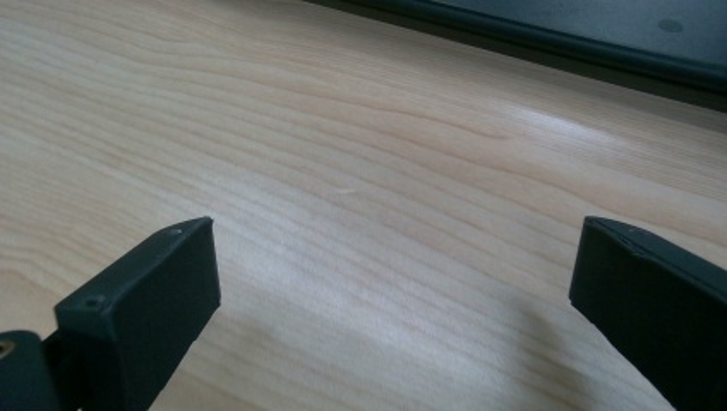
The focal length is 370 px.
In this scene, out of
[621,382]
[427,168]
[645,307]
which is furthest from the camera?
[427,168]

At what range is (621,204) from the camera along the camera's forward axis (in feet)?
0.410

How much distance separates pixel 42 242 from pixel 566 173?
180 mm

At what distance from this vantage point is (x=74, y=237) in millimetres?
122

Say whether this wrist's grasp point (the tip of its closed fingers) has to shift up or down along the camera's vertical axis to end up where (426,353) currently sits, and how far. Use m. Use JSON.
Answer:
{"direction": "down", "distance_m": 0.033}

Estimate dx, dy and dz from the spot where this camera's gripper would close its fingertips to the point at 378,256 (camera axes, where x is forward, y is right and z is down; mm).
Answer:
(4, -4, 9)

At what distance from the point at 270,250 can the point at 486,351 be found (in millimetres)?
70

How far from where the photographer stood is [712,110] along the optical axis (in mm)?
149

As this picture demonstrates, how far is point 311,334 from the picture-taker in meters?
0.103

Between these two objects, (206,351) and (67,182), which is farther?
(67,182)

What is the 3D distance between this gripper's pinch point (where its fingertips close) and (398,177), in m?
0.027

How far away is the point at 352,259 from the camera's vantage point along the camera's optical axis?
11.6 cm

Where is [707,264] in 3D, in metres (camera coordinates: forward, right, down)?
(0.066, 0.061, 0.011)

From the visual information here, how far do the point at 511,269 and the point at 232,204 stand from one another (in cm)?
9.3

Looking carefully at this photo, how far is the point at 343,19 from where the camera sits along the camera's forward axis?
0.621ft

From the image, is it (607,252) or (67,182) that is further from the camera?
(67,182)

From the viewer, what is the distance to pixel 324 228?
0.401 feet

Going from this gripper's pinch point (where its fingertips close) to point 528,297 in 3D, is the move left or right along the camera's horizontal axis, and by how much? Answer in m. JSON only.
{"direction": "right", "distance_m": 0.040}

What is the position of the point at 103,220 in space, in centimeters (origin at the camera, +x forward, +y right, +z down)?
(12.6, -8.8, 0.5)

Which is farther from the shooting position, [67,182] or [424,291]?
[67,182]

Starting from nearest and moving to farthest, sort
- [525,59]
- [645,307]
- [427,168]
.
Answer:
[645,307] → [427,168] → [525,59]

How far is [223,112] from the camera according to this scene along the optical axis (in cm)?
15.4

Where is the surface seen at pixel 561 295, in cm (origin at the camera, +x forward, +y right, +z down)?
(10.8, 5.8, 2.6)

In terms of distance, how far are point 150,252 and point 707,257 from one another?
0.152 metres

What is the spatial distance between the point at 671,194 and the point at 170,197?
17.3 cm

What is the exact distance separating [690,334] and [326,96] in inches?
5.37

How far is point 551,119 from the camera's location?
14.8 centimetres
